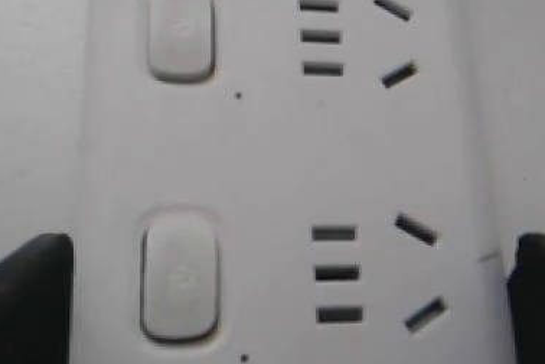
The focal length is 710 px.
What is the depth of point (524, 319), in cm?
11.6
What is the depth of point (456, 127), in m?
0.126
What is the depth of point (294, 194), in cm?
11.4
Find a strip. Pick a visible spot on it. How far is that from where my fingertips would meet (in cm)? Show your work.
Where the fingertips would meet: pixel (300, 314), depth ≈ 12.0 cm
Strip: pixel (278, 143), depth ≈ 11.7 cm
Forward = object depth - fingertip depth = 11.7 - 12.0 = -0.3 cm
Right of the fingertips ≈ -0.4 cm
Down from the fingertips ≈ -2.9 cm
Straight-line distance = √(forward² + right² + down²) = √((-0.3)² + (-0.4)² + (-2.9)²) = 2.9 cm
